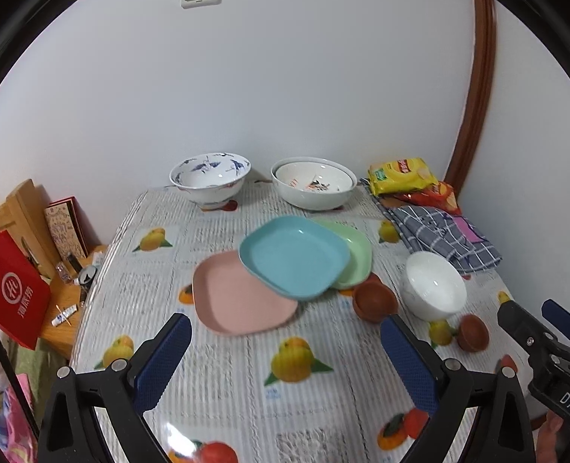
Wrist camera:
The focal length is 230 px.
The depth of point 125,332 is 0.257 meters.
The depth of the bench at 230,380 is 0.231 meters.
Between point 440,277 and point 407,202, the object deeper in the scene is point 407,202.
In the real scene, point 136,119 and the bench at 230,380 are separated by 0.607 meters, point to point.
